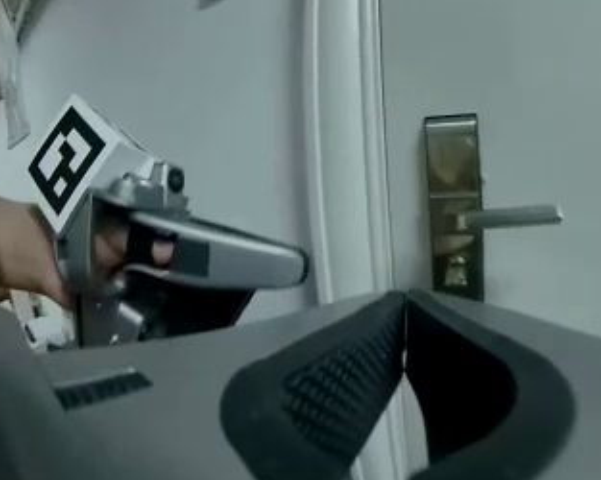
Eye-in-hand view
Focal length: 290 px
Input: i need the depth for pixel (367, 62)
(Unit: inches)
Output: From the look of it, pixel (367, 62) is 13.6 inches from the camera.
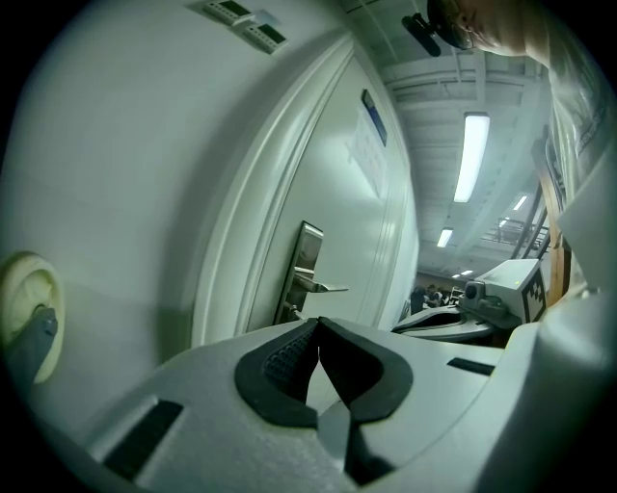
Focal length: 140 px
Input: i need the depth for pixel (251, 216)
(Unit: inches)
Output: From the look of it, pixel (251, 216) is 8.1 inches from the camera.
